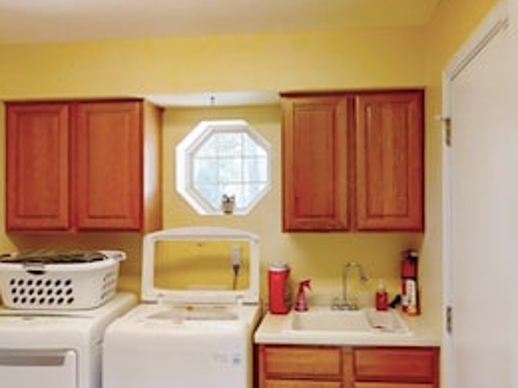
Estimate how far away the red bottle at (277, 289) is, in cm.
287.1
